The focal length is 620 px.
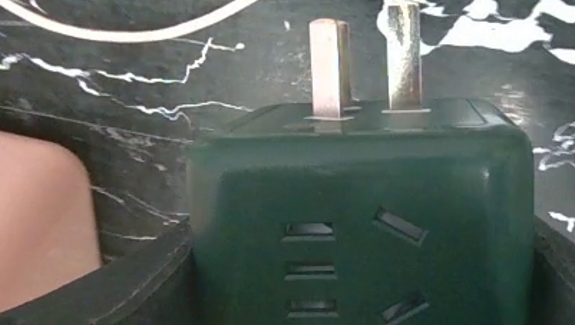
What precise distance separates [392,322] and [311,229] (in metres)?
0.02

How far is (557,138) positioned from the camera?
19.9 centimetres

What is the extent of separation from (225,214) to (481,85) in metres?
0.12

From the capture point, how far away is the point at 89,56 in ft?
0.71

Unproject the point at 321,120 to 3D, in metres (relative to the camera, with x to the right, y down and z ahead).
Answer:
(0.007, -0.008, 0.114)

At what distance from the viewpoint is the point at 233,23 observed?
198 millimetres

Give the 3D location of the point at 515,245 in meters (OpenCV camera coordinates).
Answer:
(0.037, 0.014, 0.097)

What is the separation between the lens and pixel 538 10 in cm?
17.4

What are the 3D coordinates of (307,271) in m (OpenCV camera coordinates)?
(0.004, 0.018, 0.102)

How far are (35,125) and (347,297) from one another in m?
0.17

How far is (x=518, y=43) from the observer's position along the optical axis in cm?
18.1

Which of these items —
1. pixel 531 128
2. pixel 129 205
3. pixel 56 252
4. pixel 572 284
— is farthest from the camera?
pixel 129 205

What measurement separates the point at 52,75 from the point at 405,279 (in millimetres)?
167

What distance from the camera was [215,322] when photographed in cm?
10.8

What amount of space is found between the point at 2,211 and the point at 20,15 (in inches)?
2.48

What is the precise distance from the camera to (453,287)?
0.10m

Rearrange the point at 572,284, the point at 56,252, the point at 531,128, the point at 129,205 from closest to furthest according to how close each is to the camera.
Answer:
the point at 572,284
the point at 531,128
the point at 56,252
the point at 129,205

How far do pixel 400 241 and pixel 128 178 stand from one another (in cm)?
16.9

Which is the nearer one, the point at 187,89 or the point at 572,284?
the point at 572,284

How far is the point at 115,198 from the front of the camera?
0.841 feet

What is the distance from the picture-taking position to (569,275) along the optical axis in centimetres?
9.2

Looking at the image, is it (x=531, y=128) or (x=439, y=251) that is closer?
(x=439, y=251)
